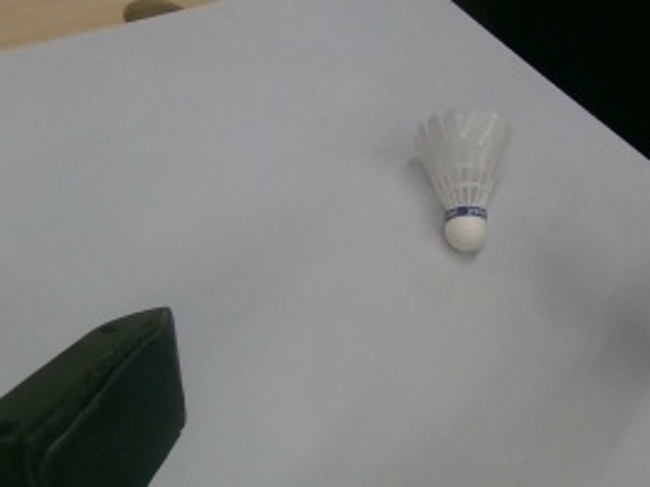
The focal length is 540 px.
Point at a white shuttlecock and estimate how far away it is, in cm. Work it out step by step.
Position in the image: (461, 138)
Opposite edges: (462, 111), (462, 249)
Apparent size = 249 - 111 = 138 px
Physical size: about 8.3 cm
Distance from the camera = focal length * physical size / apparent size = 540 * 8.3 / 138 = 32.5 cm
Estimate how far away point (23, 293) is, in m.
0.234
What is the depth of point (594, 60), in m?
0.599
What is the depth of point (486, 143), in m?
0.324
